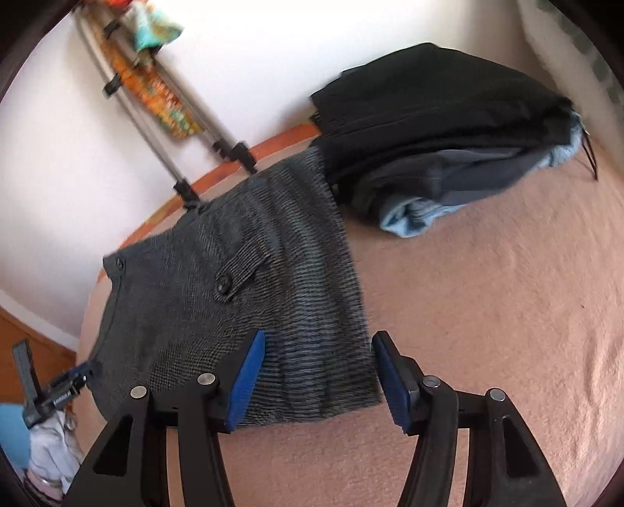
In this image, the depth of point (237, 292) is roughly 0.18 m.
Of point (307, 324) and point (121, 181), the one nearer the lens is point (307, 324).
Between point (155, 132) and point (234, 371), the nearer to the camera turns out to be point (234, 371).
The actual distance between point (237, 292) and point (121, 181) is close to 0.42 m.
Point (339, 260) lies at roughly 0.15 m from the camera.
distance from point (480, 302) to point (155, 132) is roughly 0.49 m
